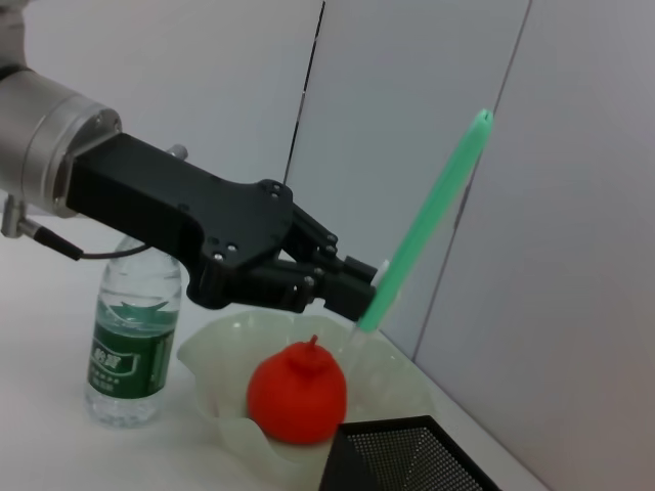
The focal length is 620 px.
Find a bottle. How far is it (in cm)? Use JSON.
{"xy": [132, 338], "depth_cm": 45.7}
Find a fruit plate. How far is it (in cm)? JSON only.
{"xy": [211, 358], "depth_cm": 54.1}
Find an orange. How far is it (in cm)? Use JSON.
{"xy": [298, 395], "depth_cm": 50.2}
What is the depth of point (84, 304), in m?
0.65
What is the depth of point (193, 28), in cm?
84.6
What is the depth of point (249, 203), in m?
0.34
